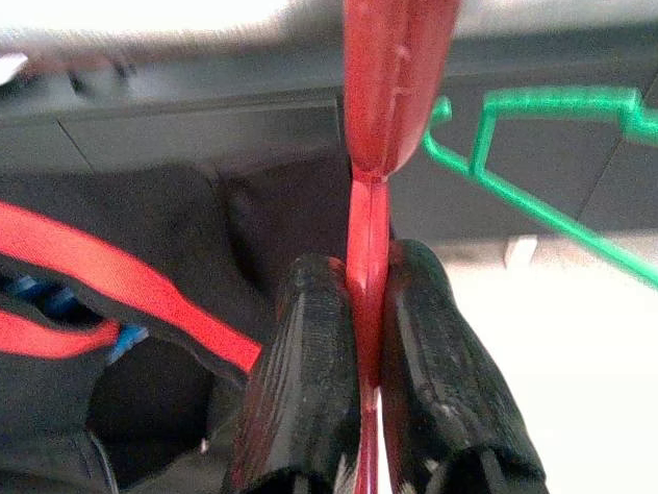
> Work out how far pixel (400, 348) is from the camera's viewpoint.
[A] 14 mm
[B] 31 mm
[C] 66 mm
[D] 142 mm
C
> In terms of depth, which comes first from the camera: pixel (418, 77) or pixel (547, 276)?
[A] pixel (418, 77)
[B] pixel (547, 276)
A
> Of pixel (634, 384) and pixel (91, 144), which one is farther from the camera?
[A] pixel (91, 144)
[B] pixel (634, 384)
B
